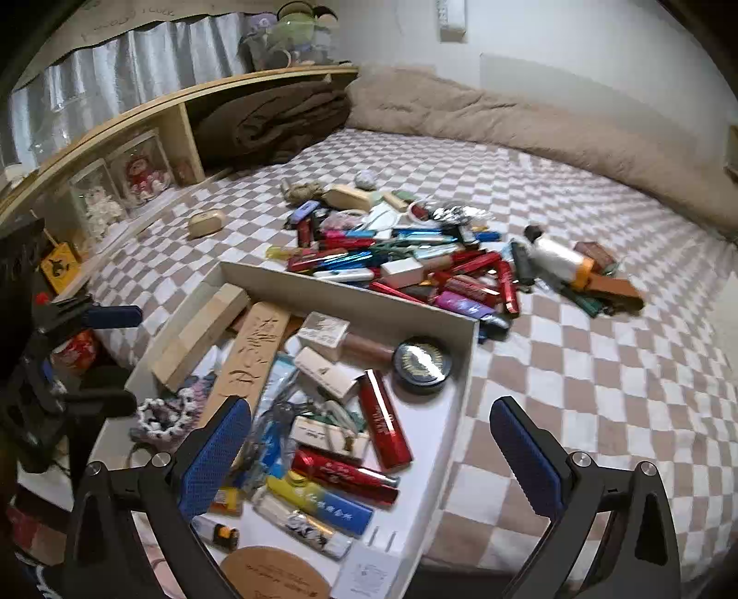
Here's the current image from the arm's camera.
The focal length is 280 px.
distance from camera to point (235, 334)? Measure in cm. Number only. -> 24.0
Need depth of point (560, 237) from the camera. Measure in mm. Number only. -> 346
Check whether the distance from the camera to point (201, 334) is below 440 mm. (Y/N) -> Y
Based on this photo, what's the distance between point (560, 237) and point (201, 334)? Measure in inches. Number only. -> 18.4
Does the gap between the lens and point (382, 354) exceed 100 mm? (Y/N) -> Y
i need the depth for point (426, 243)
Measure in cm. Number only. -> 31.7
